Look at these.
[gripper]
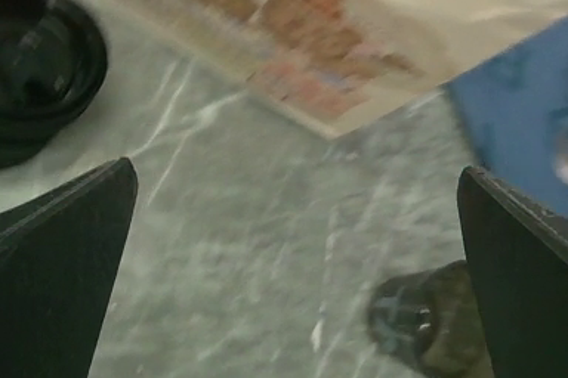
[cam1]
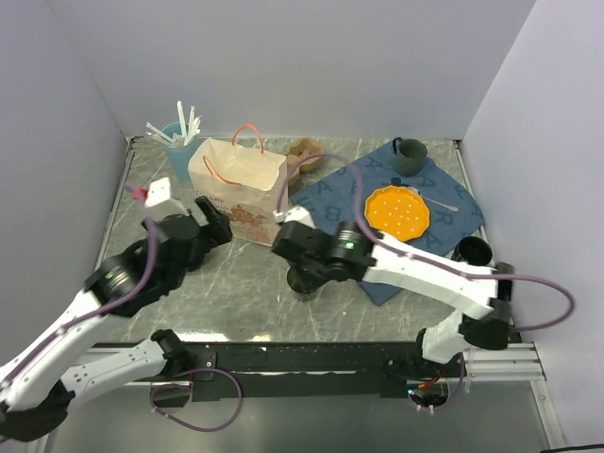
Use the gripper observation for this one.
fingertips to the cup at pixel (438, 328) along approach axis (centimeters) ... 4
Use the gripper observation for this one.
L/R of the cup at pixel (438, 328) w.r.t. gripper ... right
